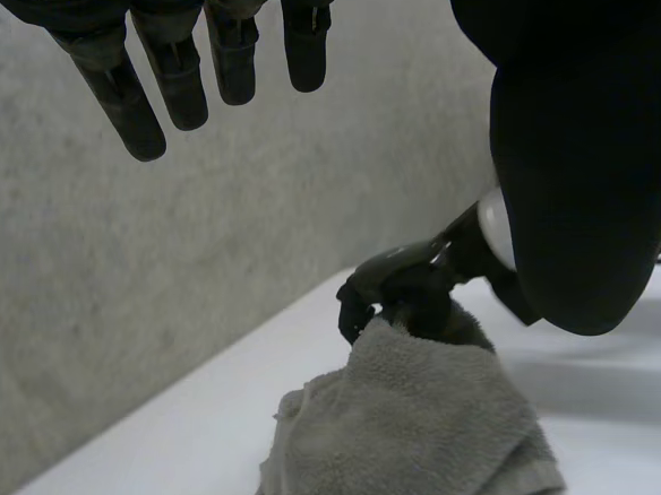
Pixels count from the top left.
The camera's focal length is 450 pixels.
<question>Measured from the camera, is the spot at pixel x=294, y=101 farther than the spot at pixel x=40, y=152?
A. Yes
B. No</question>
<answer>A</answer>
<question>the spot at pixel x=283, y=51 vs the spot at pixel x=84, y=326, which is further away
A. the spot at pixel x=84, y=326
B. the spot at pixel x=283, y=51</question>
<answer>B</answer>
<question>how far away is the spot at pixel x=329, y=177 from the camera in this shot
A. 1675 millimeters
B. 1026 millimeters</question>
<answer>B</answer>
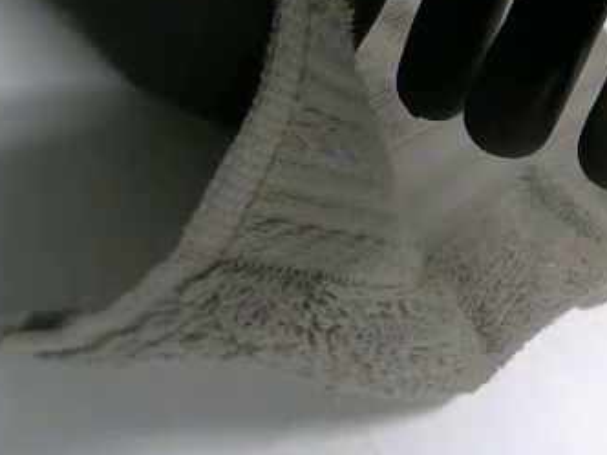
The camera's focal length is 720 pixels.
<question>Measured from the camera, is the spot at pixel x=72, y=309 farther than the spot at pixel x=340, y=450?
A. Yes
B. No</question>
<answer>B</answer>
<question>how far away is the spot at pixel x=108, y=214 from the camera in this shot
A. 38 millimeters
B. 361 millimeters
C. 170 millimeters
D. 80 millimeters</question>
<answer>C</answer>
